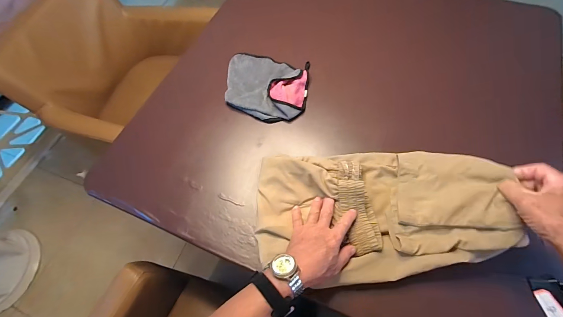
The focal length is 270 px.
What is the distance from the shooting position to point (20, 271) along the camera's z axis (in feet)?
4.065

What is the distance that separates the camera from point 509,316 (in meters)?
0.538

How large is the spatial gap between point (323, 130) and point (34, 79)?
1005 millimetres

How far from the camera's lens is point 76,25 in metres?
1.055

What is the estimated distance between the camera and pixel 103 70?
1.141 metres

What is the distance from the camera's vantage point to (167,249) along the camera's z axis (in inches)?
66.92

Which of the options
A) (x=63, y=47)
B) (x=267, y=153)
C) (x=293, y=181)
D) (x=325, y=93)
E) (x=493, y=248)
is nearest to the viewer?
(x=493, y=248)

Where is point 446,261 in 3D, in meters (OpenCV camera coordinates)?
(0.279, 0.174, 0.466)

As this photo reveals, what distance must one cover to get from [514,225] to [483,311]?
0.872ft

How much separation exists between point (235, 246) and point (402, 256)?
1.032 ft

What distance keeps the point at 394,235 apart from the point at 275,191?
0.242m

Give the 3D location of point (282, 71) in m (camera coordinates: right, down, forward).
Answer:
(0.002, -0.236, 0.747)

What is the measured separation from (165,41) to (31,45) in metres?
0.486

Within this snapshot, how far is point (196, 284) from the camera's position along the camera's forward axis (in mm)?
843

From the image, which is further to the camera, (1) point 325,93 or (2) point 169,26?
(2) point 169,26

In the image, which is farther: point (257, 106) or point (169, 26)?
point (169, 26)

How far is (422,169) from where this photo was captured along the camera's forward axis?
21.96 inches

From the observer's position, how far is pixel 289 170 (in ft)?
1.872

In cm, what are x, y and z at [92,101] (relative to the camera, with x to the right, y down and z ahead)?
(-75.7, -22.7, 109.9)

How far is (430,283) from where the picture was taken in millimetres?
628

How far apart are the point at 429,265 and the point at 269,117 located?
17.86 inches

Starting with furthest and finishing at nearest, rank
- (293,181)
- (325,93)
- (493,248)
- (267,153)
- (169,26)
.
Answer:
1. (169,26)
2. (325,93)
3. (267,153)
4. (293,181)
5. (493,248)
